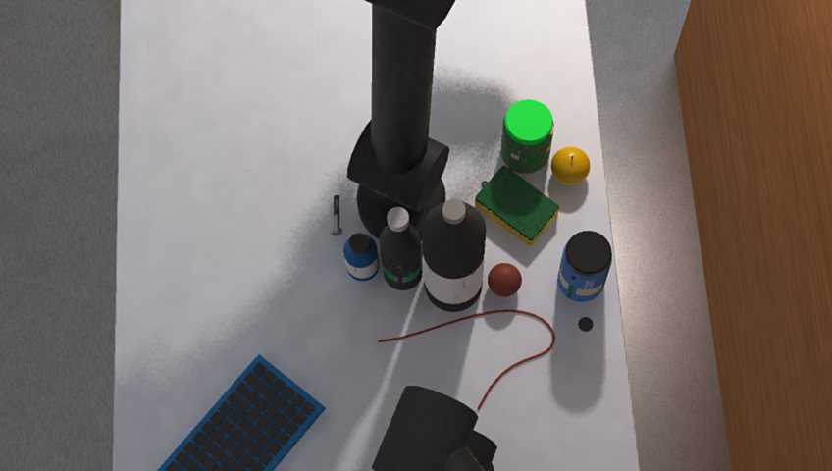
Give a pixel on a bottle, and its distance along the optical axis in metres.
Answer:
(400,251), 2.009 metres

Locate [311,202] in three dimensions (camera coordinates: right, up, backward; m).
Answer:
(-0.163, 0.051, -2.207)

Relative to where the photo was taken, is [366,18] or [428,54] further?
[366,18]

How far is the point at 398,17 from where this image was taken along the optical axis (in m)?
1.661

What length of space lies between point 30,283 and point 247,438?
1.217 m

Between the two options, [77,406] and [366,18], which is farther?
[77,406]

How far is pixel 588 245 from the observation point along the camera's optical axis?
2.033m

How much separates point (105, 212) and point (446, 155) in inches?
52.23

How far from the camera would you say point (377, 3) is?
163.9cm

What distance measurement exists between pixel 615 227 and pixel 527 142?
105.1 cm

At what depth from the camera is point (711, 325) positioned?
3.027m

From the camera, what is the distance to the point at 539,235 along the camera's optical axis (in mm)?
2166

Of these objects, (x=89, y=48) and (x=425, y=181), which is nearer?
(x=425, y=181)

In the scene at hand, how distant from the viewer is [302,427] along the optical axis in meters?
2.067

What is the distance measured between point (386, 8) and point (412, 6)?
0.155 ft

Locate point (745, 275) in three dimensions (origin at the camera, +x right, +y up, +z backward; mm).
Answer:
(626, -76, -2689)

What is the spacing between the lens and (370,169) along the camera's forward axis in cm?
201.2

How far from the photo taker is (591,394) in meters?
2.089
